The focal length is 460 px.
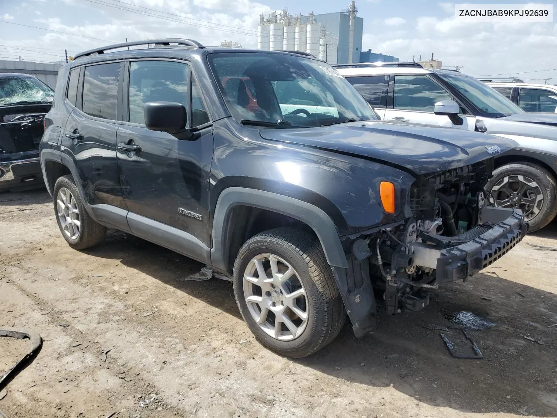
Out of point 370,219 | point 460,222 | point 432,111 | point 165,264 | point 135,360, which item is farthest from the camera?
point 432,111

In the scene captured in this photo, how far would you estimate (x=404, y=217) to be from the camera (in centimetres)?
258

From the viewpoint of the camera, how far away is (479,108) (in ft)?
19.9

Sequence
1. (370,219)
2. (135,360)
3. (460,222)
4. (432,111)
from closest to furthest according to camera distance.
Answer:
(370,219)
(135,360)
(460,222)
(432,111)

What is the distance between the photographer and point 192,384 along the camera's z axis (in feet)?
8.98

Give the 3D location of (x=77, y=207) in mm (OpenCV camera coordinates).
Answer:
(-2072, -20, 4738)

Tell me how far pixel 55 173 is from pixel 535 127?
5.68 meters

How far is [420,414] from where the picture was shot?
8.14 ft

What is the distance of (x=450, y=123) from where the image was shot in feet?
19.9

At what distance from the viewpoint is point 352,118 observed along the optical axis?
3.77 meters

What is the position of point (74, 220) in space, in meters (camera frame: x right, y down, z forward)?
(-2.17, 0.12, 4.89)

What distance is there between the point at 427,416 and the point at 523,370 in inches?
33.6

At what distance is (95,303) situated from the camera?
381 centimetres

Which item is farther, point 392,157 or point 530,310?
point 530,310

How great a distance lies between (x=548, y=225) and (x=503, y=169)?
1.36m

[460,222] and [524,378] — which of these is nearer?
[524,378]

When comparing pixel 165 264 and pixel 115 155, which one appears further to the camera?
pixel 165 264

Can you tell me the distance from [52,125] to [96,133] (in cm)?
109

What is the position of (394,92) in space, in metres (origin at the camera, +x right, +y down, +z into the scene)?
(1.68, -1.69, 6.70)

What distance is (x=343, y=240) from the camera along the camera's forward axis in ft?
8.23

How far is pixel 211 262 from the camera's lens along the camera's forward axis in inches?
130

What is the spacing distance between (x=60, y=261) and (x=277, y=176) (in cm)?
315

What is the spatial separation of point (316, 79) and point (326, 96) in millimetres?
203
